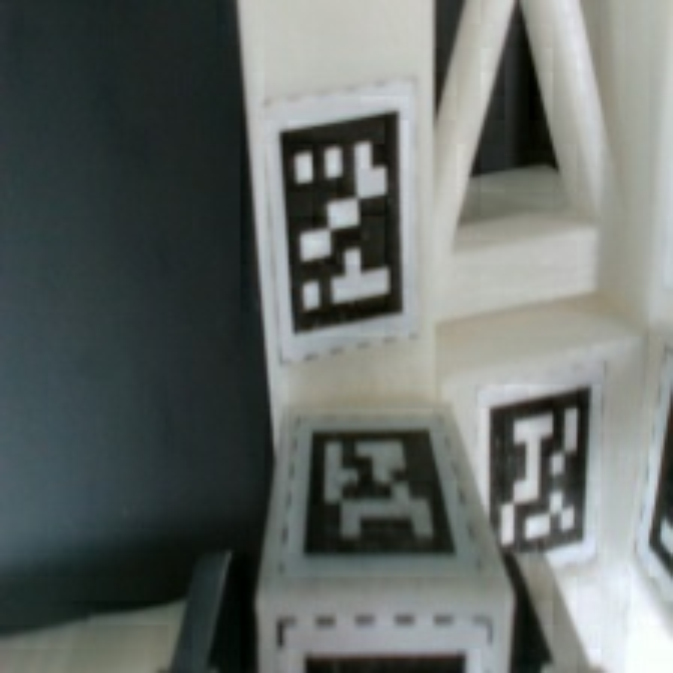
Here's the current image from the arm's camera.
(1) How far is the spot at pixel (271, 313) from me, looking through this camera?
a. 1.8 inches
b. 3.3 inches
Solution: b
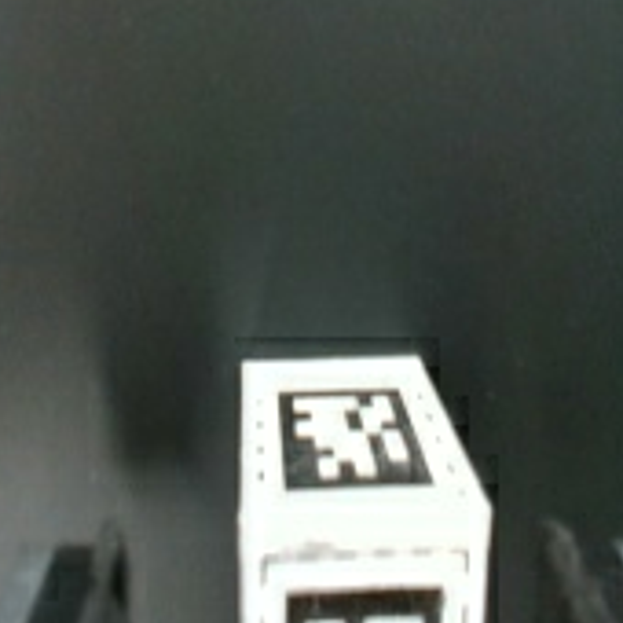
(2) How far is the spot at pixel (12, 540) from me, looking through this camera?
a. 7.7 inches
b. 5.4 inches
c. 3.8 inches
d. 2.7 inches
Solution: c
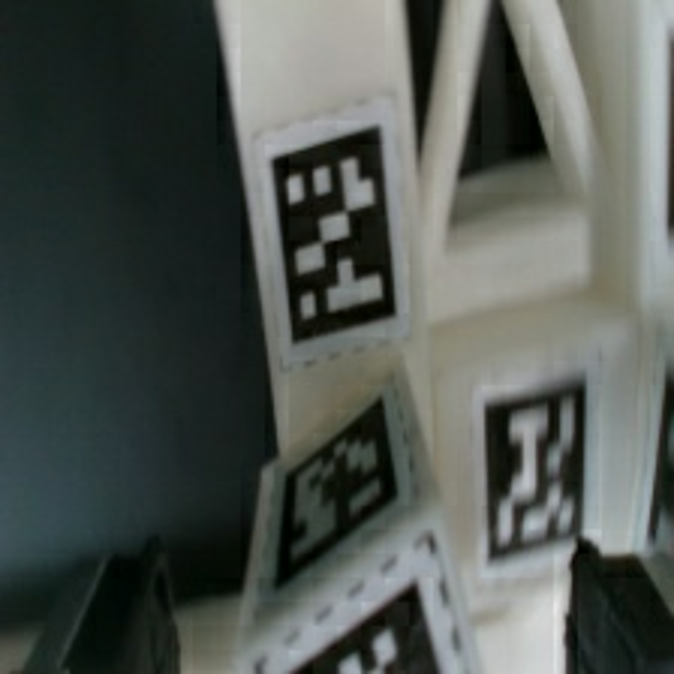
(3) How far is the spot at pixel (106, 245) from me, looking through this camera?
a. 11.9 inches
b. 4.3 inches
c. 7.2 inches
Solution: c
